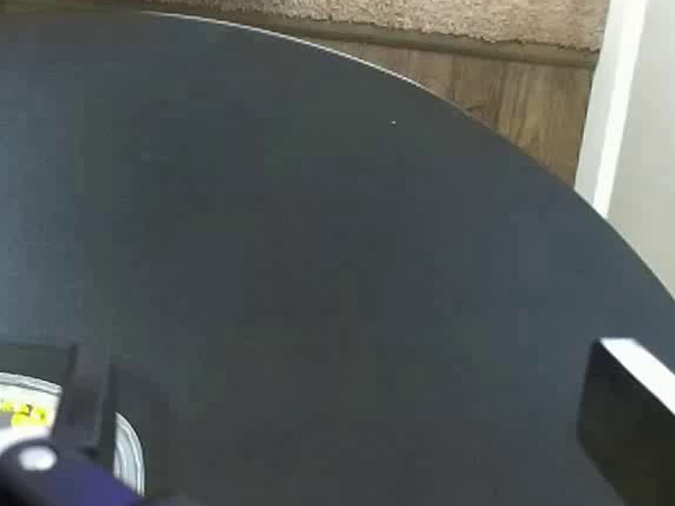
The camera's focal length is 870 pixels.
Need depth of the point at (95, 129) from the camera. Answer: 55.8 centimeters.
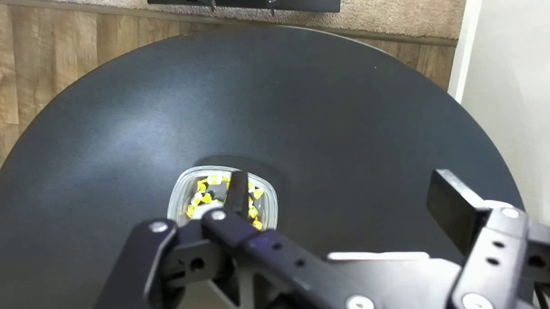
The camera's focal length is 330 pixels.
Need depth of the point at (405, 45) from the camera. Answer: 145.9 centimeters.
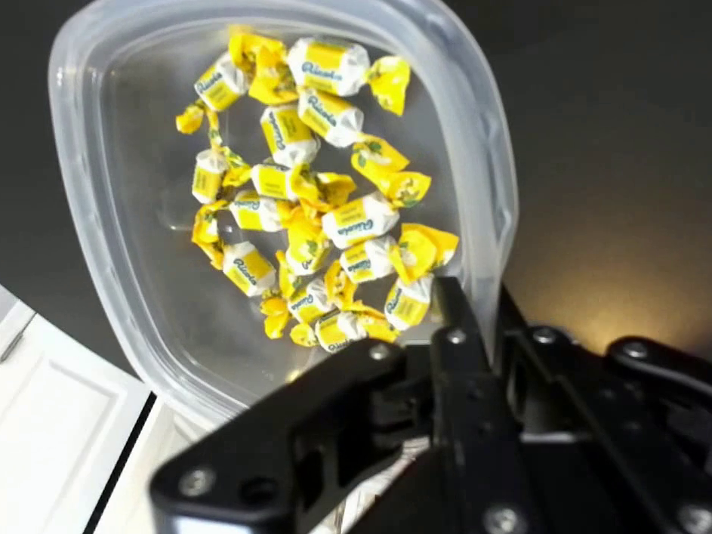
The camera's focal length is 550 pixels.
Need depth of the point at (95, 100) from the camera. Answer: 20.5 centimeters.
